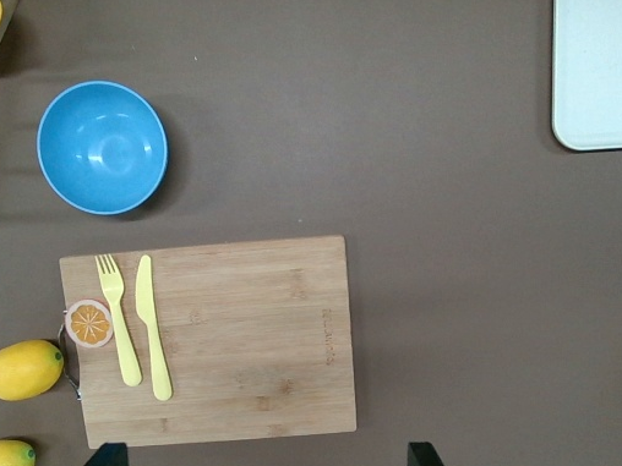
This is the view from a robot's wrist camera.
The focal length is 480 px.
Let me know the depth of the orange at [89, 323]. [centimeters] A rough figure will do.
55 centimeters
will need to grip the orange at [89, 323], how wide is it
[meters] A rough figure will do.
0.06 meters
